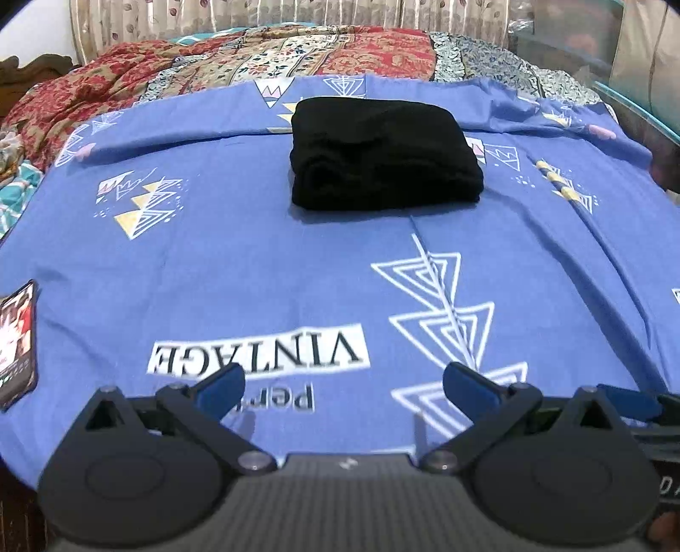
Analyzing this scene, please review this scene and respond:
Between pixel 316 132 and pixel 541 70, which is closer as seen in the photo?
pixel 316 132

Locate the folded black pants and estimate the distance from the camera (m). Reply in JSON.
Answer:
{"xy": [382, 156], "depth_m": 0.272}

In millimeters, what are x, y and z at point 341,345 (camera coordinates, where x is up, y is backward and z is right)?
(-37, -218, -5)

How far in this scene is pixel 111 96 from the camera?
1.839 feet

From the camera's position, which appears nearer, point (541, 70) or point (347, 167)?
point (347, 167)

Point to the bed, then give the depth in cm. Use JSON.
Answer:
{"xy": [254, 263], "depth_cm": 27.3}

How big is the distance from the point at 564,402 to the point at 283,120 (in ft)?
1.798

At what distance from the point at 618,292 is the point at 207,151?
58.9 centimetres

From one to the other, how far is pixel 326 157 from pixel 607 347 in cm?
30.5

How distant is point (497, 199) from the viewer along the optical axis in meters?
0.320

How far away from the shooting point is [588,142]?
1.623 feet

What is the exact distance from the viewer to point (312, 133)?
287mm

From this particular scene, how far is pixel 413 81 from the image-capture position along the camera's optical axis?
506 millimetres

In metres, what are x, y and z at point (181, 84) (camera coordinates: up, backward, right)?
(0.468, -0.524, -0.375)

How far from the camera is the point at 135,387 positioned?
181 millimetres

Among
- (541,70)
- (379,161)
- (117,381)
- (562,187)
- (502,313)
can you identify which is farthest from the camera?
(541,70)

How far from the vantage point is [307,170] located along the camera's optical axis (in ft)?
0.903

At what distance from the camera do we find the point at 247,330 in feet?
0.747

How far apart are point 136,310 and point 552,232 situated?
409 millimetres
